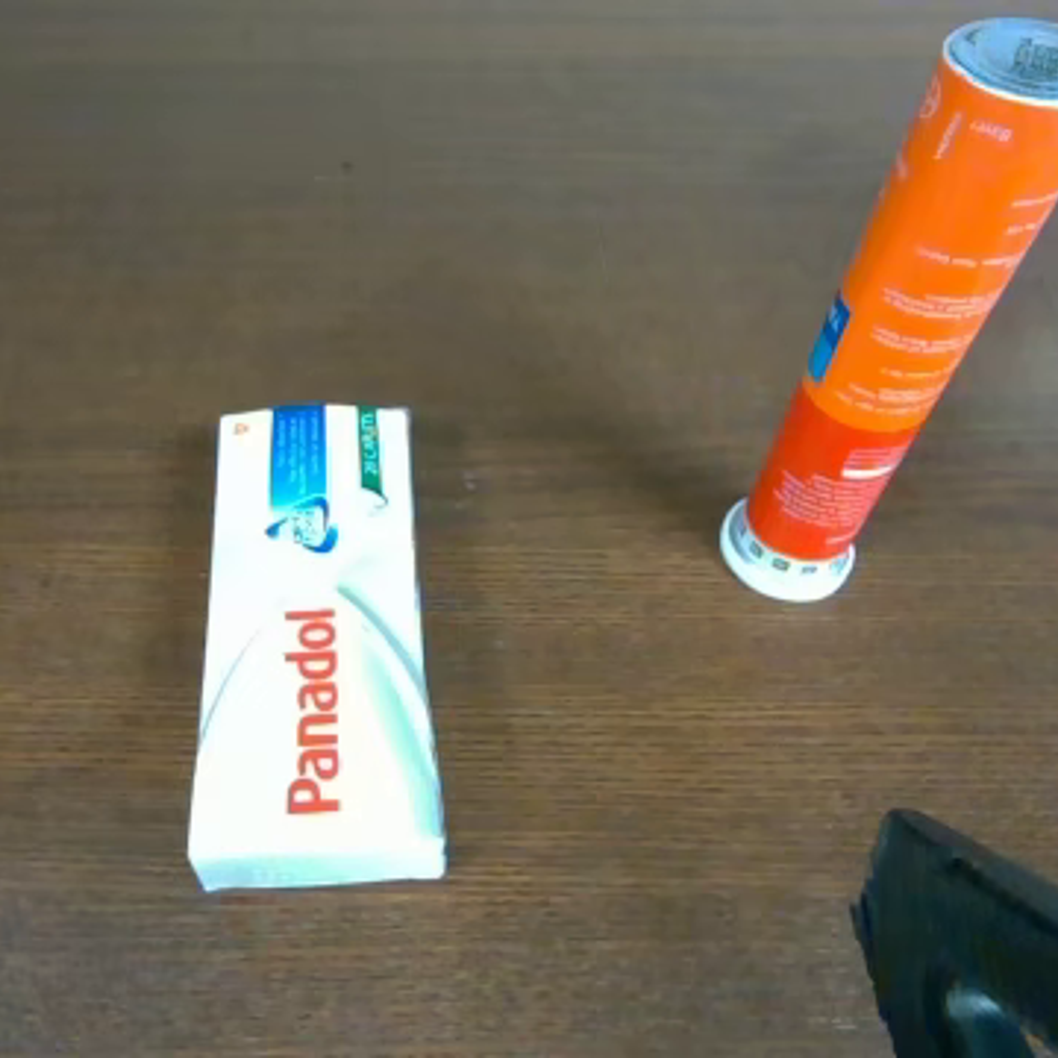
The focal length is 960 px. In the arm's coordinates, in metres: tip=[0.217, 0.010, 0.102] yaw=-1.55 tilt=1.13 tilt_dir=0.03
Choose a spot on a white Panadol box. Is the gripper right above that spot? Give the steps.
White Panadol box: at (312, 774)
Where the gripper would land: below the image
Offset right in the image ≈ -0.020 m
Offset up in the image ≈ 0.049 m
Image right, in the arm's axes = (cos(yaw), sin(yaw)) = (cos(-1.55), sin(-1.55)) = (0.021, -1.000)
Image up, in the arm's axes = (-sin(yaw), cos(yaw)) = (1.000, 0.021)
Move = offset right × image right + offset up × image up = -0.020 × (0.021, -1.000) + 0.049 × (1.000, 0.021) = (0.049, 0.021) m
New position = tip + move = (0.217, 0.010) + (0.049, 0.021) = (0.266, 0.031) m
Length of the move = √(0.049² + 0.021²) = 0.053 m
Lined up (within 0.02 m)? 0.053 ≥ 0.02, so no
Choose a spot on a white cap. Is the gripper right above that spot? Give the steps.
White cap: at (792, 577)
Where the gripper would land: below the image
Offset right in the image ≈ 0.099 m
Offset up in the image ≈ 0.114 m
Image right, in the arm's axes = (cos(yaw), sin(yaw)) = (cos(-1.55), sin(-1.55)) = (0.021, -1.000)
Image up, in the arm's axes = (-sin(yaw), cos(yaw)) = (1.000, 0.021)
Move = offset right × image right + offset up × image up = 0.099 × (0.021, -1.000) + 0.114 × (1.000, 0.021) = (0.116, -0.097) m
New position = tip + move = (0.217, 0.010) + (0.116, -0.097) = (0.333, -0.087) m
Length of the move = √(0.116² + (-0.097)²) = 0.151 m
Lined up (within 0.02 m)? 0.151 ≥ 0.02, so no
